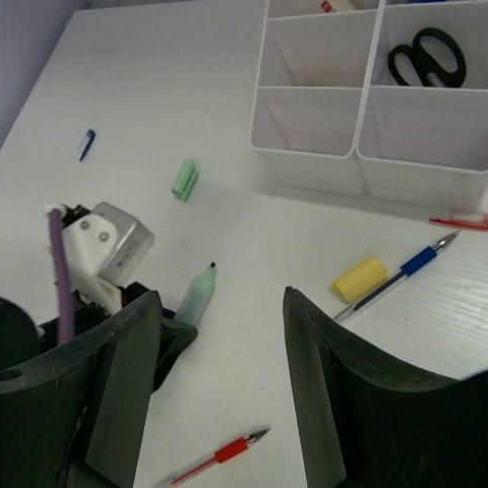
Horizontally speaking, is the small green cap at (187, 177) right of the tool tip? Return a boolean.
False
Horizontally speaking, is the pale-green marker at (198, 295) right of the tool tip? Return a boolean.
False
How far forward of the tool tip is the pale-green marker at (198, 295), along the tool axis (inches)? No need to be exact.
6 inches
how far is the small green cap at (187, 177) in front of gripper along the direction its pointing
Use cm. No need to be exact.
26 centimetres
